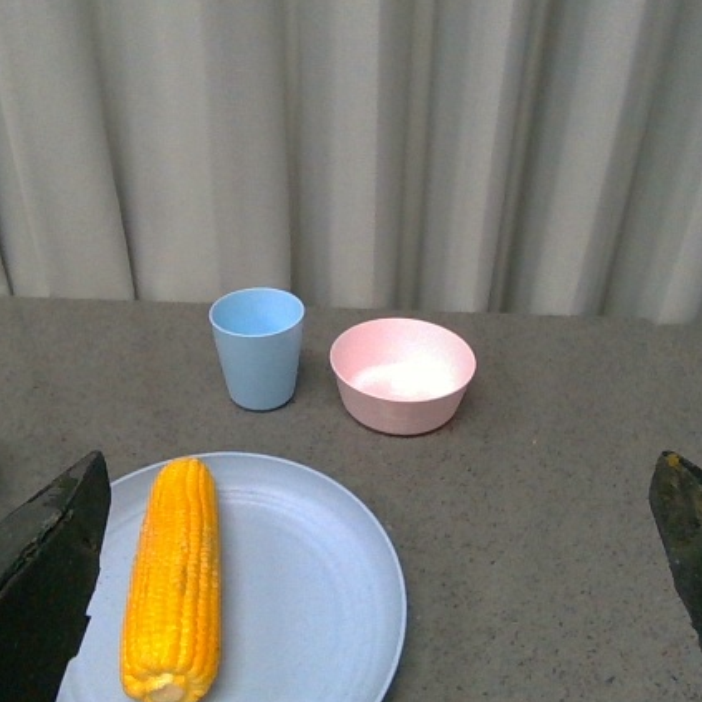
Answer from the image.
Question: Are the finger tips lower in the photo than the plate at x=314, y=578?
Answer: no

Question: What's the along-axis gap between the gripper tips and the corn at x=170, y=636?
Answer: 13.1 cm

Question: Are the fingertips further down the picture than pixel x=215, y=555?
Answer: no

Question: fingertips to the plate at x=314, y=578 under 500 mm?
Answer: yes

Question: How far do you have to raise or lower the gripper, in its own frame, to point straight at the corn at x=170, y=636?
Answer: down 23.4 cm

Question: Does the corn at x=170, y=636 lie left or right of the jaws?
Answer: left

